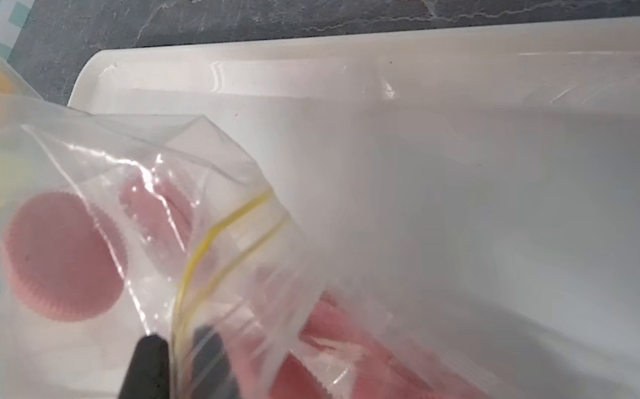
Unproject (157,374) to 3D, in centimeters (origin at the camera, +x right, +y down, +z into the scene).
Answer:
(-2.7, 2.7, 8.5)

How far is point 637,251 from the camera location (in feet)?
0.585

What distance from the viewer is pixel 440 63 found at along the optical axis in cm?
20.0

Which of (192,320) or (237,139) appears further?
(237,139)

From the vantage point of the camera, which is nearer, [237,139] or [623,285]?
[623,285]

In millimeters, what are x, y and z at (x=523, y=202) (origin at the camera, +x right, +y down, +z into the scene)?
(63, -2, 196)

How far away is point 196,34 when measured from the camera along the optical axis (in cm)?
32.8

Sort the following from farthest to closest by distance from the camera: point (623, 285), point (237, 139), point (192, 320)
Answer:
point (237, 139) > point (623, 285) > point (192, 320)

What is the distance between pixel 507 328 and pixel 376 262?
0.046m

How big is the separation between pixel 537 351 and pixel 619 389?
0.019 m

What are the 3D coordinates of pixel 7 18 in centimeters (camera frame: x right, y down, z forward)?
(-42.6, -22.7, 58.2)

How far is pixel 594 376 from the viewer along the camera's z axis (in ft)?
0.581

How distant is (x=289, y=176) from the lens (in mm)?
249

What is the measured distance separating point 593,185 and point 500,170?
0.026 metres

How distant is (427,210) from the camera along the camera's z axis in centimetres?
21.1

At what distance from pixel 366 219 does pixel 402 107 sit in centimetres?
4.7

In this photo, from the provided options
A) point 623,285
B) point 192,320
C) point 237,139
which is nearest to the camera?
point 192,320

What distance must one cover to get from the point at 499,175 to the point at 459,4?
0.073m

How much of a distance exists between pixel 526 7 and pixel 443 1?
0.107 ft

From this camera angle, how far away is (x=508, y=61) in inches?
7.53

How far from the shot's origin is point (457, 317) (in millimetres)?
198

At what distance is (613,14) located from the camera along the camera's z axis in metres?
0.198

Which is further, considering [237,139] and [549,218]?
[237,139]
